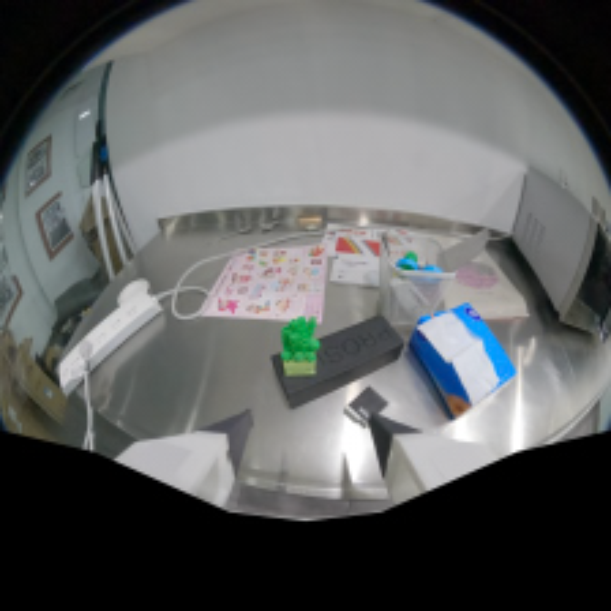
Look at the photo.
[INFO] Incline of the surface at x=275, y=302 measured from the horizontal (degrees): 2
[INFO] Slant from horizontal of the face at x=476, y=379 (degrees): 7
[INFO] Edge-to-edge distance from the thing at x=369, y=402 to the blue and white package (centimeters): 6.9
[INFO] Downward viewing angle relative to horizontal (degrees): 45
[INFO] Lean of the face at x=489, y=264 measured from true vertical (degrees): 90
